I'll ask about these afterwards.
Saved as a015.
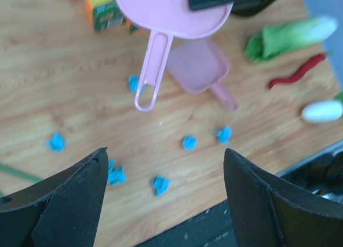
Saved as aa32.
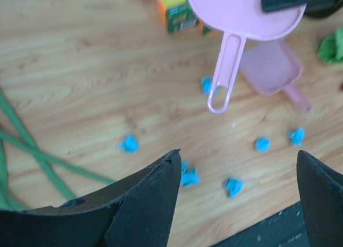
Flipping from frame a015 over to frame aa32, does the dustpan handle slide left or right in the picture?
right
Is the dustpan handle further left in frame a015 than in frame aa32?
yes
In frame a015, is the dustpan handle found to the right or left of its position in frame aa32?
left
